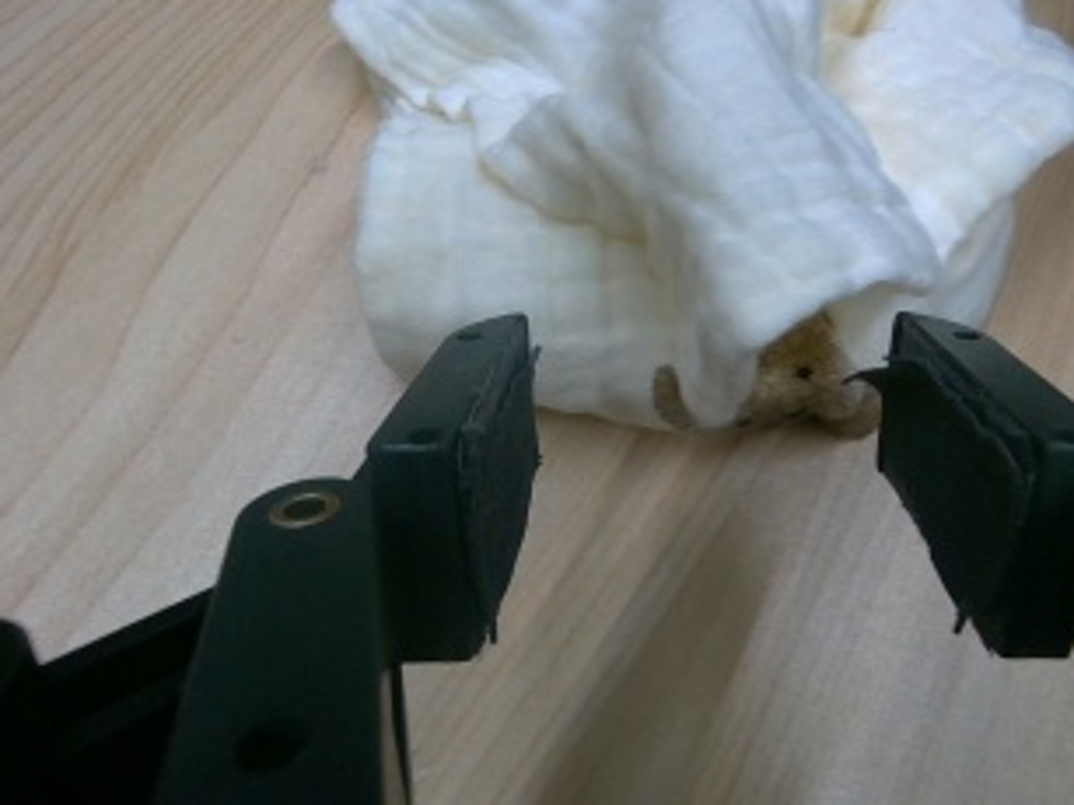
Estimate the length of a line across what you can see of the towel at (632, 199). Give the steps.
True size ≈ 10.4 cm
Edges: (362, 199), (1009, 199)
Apparent size = 1009 - 362 = 647 px
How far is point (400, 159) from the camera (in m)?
0.12
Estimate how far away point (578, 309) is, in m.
0.11
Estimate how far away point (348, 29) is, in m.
0.15
